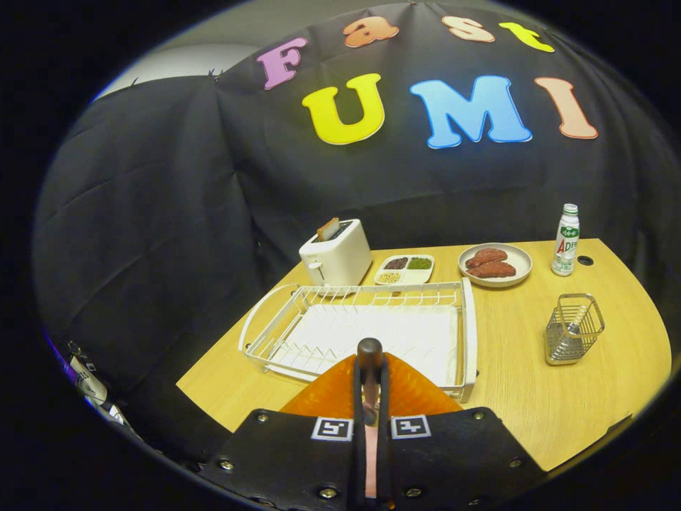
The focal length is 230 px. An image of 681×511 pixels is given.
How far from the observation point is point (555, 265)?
1.253 ft

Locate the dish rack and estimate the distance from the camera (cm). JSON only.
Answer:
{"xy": [469, 319], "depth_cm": 24.2}

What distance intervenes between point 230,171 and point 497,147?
1092 millimetres

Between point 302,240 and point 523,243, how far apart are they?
87.8 centimetres

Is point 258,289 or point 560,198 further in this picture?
point 258,289

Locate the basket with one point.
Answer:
(573,328)

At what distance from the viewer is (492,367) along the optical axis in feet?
0.85

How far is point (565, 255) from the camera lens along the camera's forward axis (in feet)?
1.12

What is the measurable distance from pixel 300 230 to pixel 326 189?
0.25 meters

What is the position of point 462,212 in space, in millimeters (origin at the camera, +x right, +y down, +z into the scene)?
(400, -170, 689)

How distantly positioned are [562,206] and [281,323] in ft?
3.11

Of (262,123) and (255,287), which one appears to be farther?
(255,287)

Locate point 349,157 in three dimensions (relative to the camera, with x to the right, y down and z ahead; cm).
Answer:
(2.1, -40.1, 76.8)

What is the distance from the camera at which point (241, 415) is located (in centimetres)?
29.6

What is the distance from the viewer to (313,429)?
60 millimetres

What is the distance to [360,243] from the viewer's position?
0.69 m

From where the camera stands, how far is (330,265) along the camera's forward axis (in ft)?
1.89

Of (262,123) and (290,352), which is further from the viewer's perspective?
(262,123)

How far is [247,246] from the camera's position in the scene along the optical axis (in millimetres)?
1065
